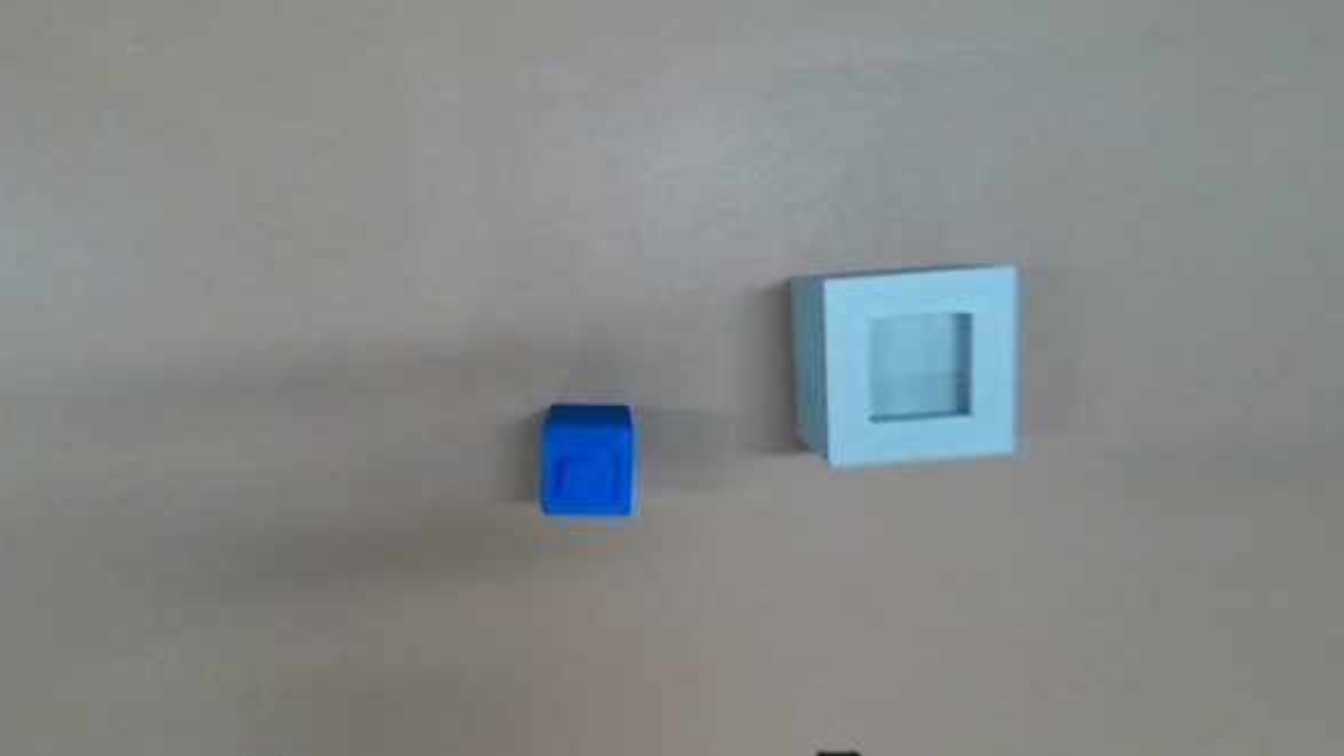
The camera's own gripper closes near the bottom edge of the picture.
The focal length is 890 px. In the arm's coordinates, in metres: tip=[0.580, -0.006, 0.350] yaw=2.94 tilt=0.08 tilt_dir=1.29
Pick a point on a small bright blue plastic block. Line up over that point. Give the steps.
Small bright blue plastic block: pixel (589, 448)
Spot straight below the gripper: (602, 429)
Gap right in the image ≈ -0.007 m
Gap up in the image ≈ -0.007 m
Image right, in the arm's axes = (cos(yaw), sin(yaw)) = (cos(2.94), sin(2.94)) = (-0.980, 0.200)
Image up, in the arm's axes = (-sin(yaw), cos(yaw)) = (-0.200, -0.980)
Move = gap right × image right + gap up × image up = -0.007 × (-0.980, 0.200) + (-0.007) × (-0.200, -0.980) = (0.008, 0.005) m
New position = tip + move = (0.580, -0.006) + (0.008, 0.005) = (0.588, -0.001) m
Distance to move = √(0.008² + 0.005²) = 0.009 m
Lined up already (within 0.02 m)? 0.009 < 0.02, so yes
